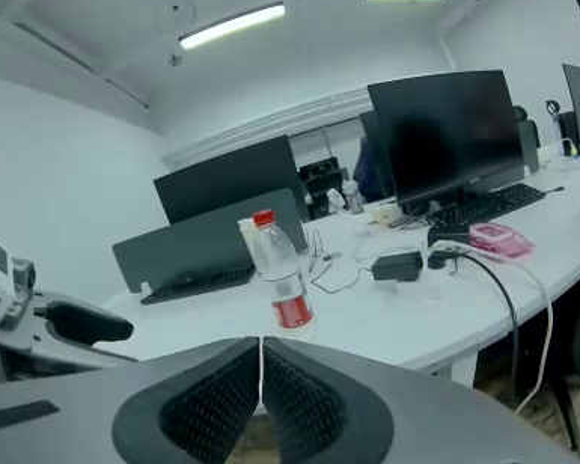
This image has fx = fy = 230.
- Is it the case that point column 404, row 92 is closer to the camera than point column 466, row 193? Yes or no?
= yes
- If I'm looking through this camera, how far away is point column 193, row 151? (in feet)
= 9.9
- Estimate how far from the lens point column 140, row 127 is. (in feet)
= 8.5
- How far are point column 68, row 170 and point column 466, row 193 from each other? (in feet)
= 8.4
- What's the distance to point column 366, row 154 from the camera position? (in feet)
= 4.6
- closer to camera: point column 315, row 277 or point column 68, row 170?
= point column 315, row 277
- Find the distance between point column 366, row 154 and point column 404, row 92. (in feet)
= 2.8
